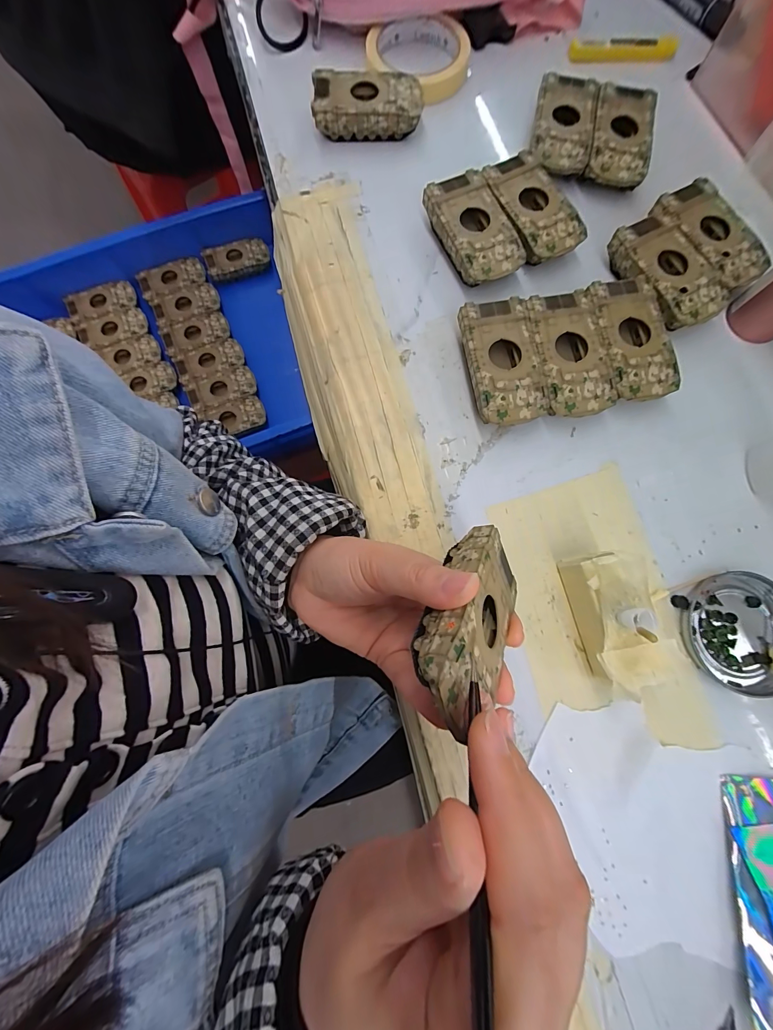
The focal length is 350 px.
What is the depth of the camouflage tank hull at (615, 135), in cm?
31.3
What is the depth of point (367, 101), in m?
0.307
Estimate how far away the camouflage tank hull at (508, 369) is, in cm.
27.1
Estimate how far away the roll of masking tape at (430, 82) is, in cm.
33.7
